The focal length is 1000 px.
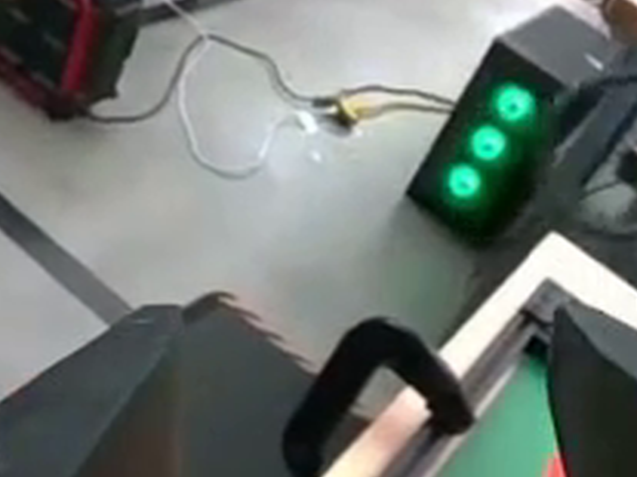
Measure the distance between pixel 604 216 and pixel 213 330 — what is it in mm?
1247

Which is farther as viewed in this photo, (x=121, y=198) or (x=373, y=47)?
(x=373, y=47)

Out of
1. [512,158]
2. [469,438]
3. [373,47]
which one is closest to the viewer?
[469,438]

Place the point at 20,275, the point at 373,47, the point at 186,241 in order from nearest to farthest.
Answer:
the point at 20,275, the point at 186,241, the point at 373,47

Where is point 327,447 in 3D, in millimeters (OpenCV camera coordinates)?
(6, 151, 733)

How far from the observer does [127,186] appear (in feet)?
6.94

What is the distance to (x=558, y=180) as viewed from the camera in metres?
1.81

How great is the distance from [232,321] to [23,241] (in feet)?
1.39

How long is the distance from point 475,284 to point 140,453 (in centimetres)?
229.2

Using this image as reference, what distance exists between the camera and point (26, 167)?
2021 mm

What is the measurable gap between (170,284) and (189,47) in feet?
3.05

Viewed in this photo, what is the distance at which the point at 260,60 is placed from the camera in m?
2.75

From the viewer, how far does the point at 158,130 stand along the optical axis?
2304 millimetres

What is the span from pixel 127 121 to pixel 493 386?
5.623ft

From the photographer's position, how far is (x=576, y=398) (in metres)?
0.10

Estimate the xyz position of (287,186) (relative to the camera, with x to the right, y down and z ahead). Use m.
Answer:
(-0.074, -0.125, 2.351)

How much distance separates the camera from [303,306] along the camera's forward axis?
205.2 centimetres

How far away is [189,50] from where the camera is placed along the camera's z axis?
2.65 m

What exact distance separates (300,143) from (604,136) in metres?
0.95

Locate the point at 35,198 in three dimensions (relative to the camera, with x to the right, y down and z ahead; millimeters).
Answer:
(-562, -80, 1962)

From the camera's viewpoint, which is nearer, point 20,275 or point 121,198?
point 20,275

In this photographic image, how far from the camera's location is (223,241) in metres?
2.10

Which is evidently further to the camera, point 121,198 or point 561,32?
point 561,32
